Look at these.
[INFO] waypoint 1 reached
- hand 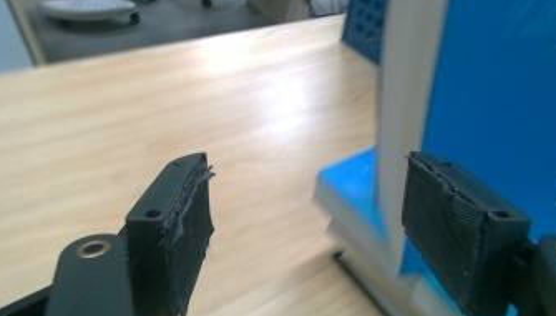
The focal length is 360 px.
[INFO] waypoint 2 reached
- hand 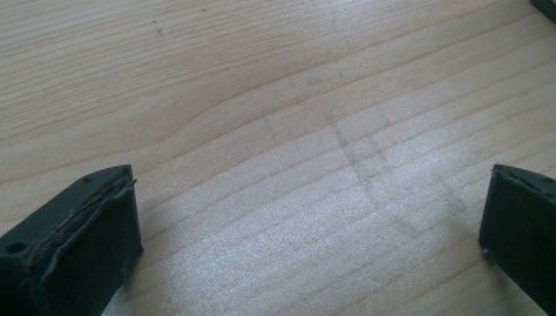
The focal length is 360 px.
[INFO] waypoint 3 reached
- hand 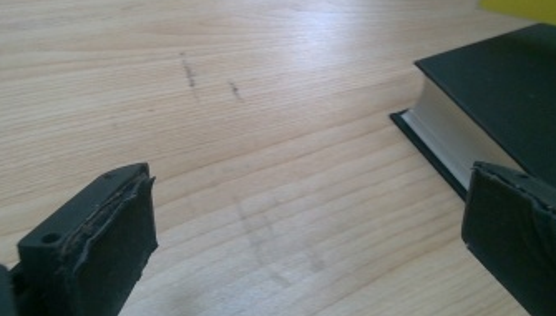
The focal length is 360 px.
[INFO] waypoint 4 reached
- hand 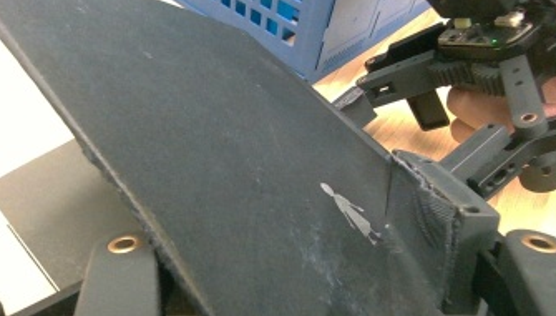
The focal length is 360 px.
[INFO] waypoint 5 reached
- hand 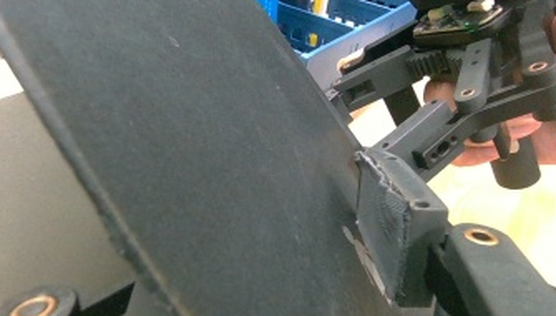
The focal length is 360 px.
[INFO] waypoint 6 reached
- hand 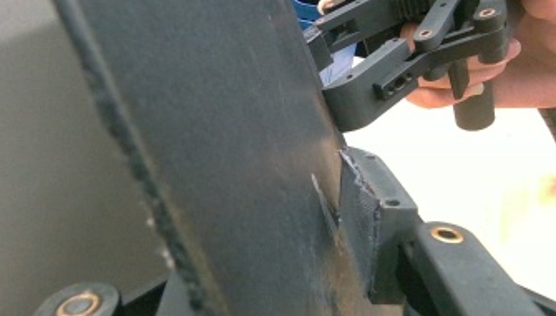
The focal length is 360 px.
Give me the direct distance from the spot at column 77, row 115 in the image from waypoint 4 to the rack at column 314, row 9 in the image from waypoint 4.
21.0 cm
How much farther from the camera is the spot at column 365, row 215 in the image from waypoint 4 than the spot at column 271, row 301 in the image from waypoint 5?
5.2 cm
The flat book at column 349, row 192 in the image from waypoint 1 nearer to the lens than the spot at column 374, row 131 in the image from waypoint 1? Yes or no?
Yes
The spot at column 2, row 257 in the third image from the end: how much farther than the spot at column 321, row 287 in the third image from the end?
8.9 cm
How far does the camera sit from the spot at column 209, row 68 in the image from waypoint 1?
41.9 cm
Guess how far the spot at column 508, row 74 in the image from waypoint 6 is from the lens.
22.4 cm
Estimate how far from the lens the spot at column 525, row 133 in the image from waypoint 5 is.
18.6 cm
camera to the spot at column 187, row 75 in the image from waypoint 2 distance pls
12.2 cm
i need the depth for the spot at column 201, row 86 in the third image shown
19.5 cm
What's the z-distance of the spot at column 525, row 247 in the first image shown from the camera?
6.9 cm
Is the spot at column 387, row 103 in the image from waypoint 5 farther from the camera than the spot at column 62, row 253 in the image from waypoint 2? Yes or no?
Yes
